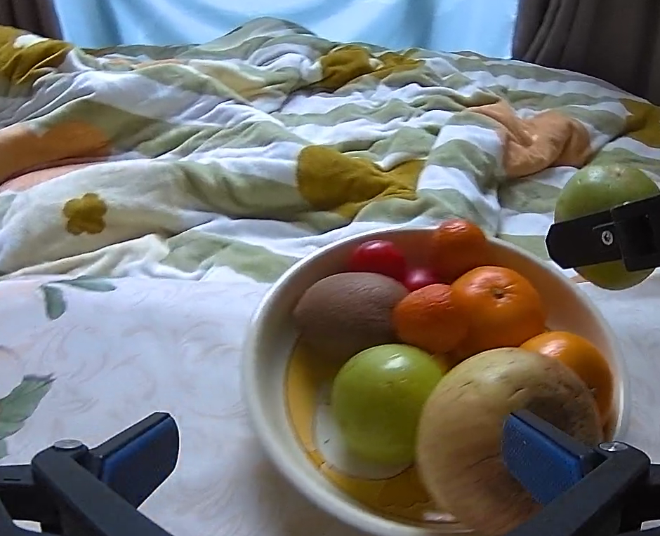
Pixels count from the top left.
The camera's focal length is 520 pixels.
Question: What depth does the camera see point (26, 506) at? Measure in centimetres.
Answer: Measured from the camera, point (26, 506) is 8 cm away.

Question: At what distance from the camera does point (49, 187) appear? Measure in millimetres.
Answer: The z-distance from the camera to point (49, 187) is 678 mm.

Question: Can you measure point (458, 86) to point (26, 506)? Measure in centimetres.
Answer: The 3D distance between point (458, 86) and point (26, 506) comes to 101 cm.

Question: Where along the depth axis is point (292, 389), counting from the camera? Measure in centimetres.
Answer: From where the picture was taken, point (292, 389) is about 27 cm away.

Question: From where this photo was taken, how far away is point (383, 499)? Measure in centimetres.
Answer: The camera is separated from point (383, 499) by 22 cm.

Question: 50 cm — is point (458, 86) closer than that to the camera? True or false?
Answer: false

